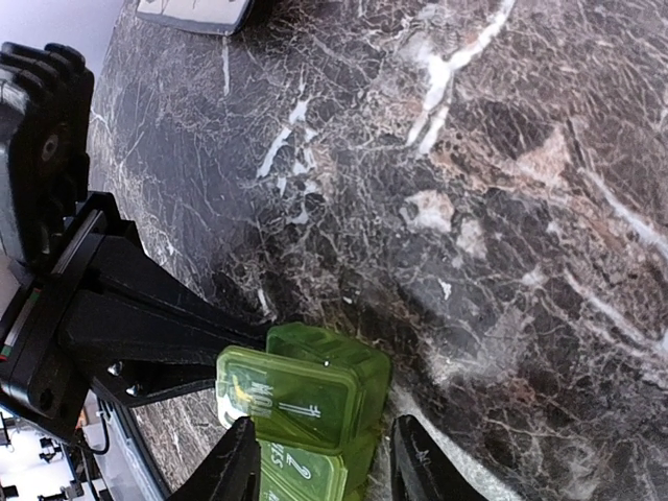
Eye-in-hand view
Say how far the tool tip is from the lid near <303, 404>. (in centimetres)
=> 1.2
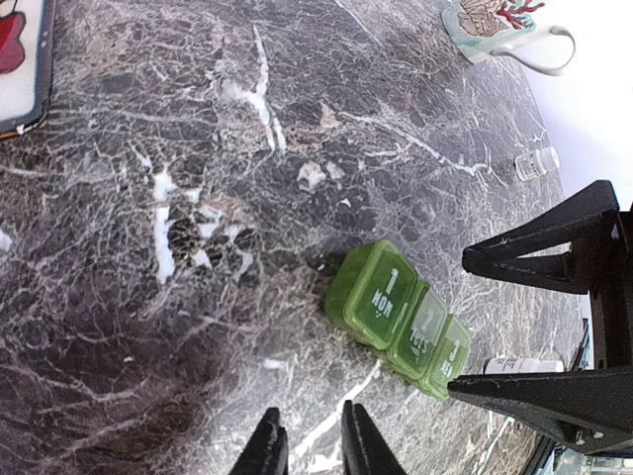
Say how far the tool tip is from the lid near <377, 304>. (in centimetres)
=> 5.2
